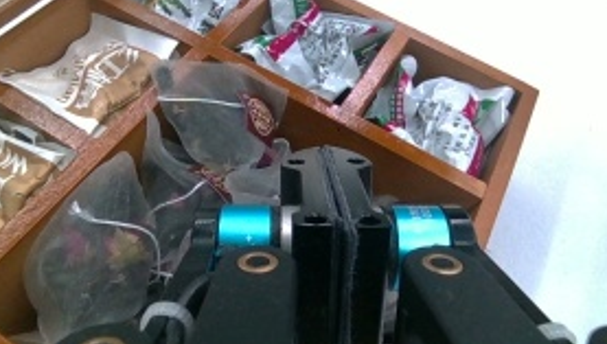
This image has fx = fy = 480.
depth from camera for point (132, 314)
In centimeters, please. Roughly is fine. roughly 14 centimeters
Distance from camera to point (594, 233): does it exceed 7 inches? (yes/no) yes
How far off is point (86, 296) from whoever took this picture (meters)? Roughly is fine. roughly 0.13 meters
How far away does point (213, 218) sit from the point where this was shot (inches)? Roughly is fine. roughly 4 inches
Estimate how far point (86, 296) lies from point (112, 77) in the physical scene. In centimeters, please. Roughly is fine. roughly 9 centimeters
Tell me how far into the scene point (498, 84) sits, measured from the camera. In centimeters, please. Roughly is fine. roughly 21 centimeters
